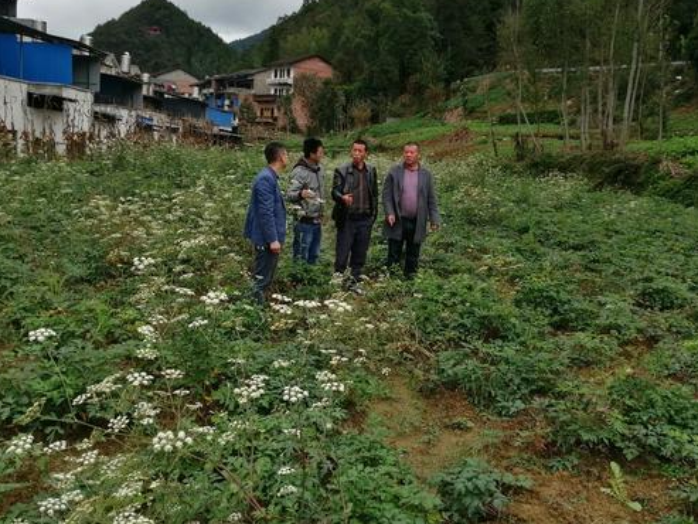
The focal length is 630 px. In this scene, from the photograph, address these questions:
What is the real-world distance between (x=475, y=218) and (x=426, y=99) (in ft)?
177

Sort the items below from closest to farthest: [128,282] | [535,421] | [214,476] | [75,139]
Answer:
[214,476] → [535,421] → [128,282] → [75,139]

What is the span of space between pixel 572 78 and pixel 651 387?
95.9 ft

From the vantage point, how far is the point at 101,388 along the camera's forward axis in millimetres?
3778

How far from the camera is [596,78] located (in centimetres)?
3199

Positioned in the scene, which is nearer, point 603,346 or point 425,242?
point 603,346

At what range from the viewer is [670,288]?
7.91 m

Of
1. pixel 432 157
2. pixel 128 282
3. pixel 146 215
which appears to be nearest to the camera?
pixel 128 282

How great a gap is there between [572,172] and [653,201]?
6.07 m

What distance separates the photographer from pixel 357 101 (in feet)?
229

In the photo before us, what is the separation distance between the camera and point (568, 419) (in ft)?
15.6

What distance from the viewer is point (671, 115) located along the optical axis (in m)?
39.0

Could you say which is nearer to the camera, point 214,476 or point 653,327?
point 214,476

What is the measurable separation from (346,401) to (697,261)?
7.12m

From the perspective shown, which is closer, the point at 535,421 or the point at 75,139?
the point at 535,421

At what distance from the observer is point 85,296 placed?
707 cm

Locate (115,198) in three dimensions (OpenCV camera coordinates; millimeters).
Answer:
(-4538, -1232, 12417)

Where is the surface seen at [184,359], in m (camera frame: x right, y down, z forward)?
(-1.29, 0.76, 5.01)

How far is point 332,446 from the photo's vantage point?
4025 millimetres

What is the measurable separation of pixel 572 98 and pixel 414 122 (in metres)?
17.7

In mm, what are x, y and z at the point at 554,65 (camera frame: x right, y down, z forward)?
(9603, -9174, 28821)

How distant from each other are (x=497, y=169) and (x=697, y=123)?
53.3 feet

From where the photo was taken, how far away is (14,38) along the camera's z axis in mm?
28858
